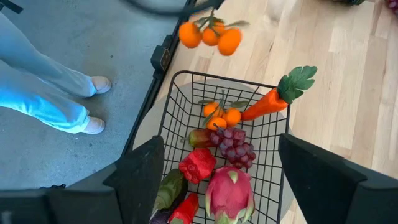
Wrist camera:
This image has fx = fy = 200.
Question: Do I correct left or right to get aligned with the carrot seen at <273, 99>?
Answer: Right.

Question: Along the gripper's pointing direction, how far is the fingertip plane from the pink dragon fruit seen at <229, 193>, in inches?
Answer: About 7.1 in.

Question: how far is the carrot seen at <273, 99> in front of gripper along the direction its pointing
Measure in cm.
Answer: About 24.3 cm.

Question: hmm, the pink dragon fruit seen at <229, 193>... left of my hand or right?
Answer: Right.

